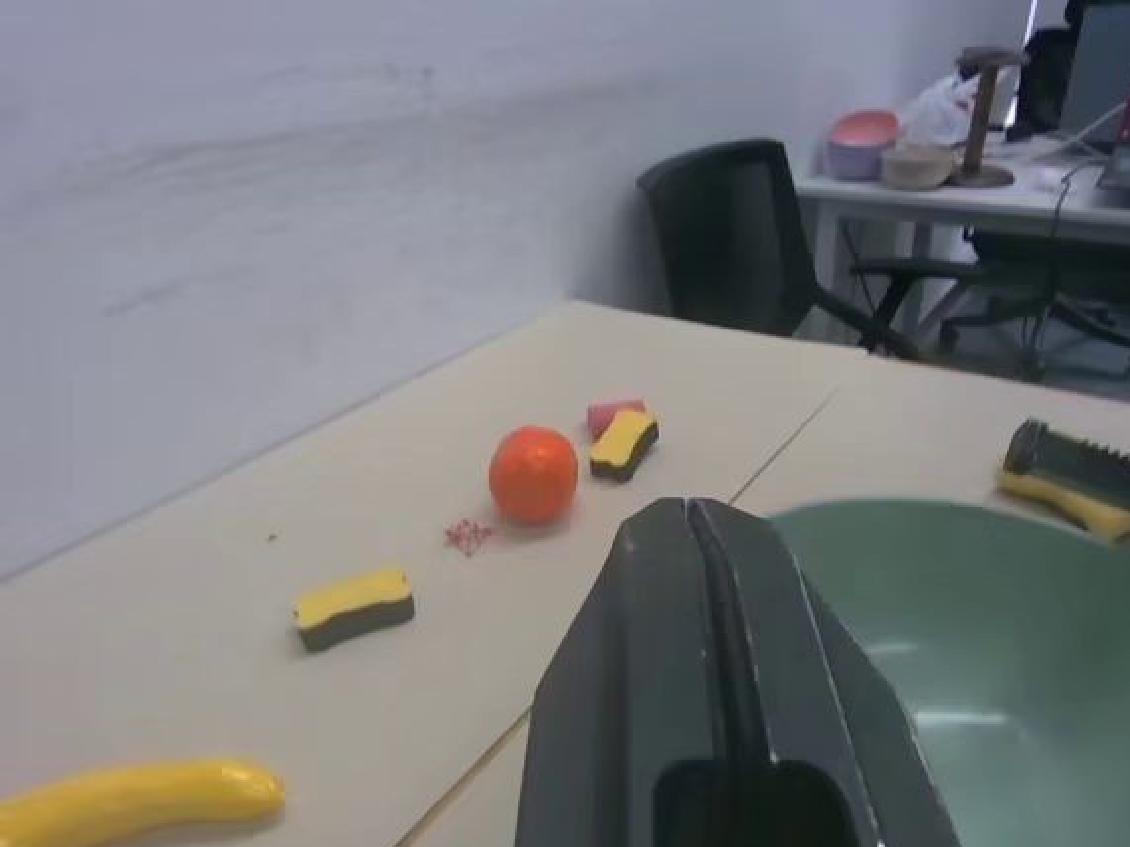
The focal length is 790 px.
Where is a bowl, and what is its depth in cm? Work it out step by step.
Location: (877, 129)
Endpoints: (828, 144), (893, 144)
Span in pixels = 893 − 828 = 65 px
Real span ≈ 10.9 cm
Distance from the camera = focal length × real span ÷ span in pixels = 790 × 10.9 ÷ 65 = 132.5 cm
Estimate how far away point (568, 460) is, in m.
0.553
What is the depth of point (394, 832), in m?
0.346
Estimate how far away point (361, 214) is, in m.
0.675
